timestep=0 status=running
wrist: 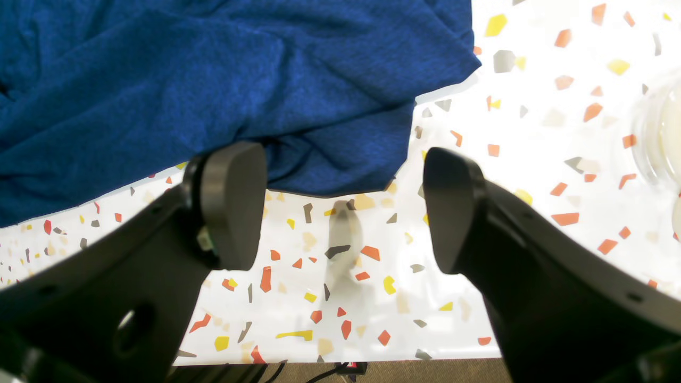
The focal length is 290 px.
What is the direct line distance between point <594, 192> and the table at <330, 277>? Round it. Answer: It's about 18cm.
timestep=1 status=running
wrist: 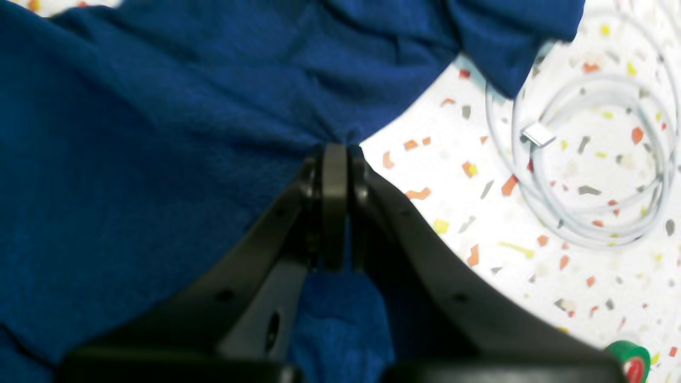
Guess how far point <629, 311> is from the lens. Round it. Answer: Looks like 23cm.
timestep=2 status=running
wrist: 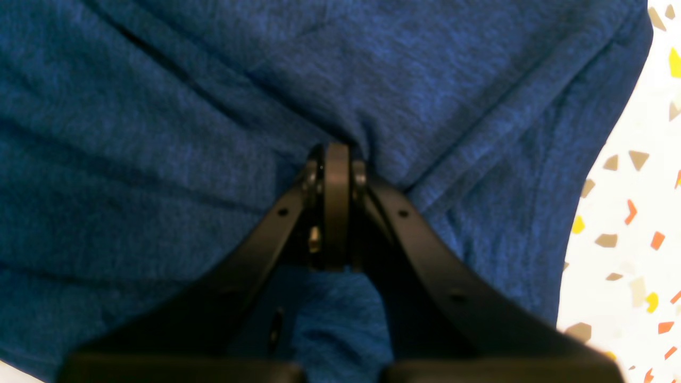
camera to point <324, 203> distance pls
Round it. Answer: It's roughly 9cm from the lens.
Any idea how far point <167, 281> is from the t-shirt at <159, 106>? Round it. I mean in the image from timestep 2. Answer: About 7cm.
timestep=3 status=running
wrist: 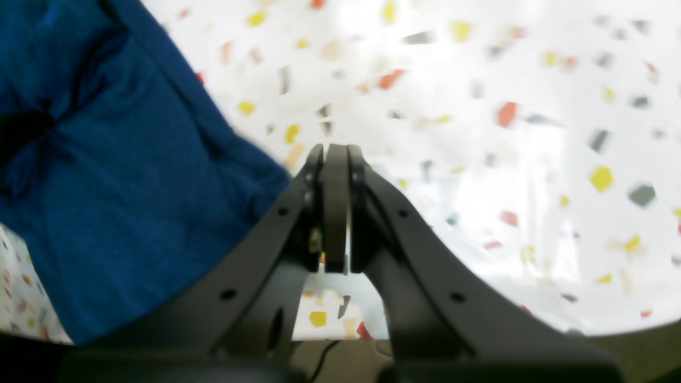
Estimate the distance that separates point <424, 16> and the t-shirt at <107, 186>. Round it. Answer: 24cm or so.
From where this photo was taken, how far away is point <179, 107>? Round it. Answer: Somewhere near 18cm.
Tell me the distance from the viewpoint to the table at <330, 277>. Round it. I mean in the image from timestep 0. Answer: The depth is 22cm.
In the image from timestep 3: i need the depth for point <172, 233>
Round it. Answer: Looks like 21cm.
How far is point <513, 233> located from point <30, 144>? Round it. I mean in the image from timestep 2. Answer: Around 19cm, point to point.
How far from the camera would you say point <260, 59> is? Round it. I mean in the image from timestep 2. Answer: Maybe 10cm.
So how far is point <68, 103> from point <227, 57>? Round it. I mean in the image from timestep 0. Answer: It comes to 18cm.
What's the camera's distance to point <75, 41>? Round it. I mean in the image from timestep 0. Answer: I'd say 25cm.
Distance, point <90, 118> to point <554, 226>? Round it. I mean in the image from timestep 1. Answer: 32cm or so.
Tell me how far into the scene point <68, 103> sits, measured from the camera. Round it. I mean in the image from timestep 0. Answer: Its depth is about 26cm.
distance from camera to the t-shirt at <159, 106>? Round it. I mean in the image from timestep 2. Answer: I'd say 10cm.
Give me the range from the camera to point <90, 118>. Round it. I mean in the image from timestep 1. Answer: The camera is 18cm from point <90, 118>.
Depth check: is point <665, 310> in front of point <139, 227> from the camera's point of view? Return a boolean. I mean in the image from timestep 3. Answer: true
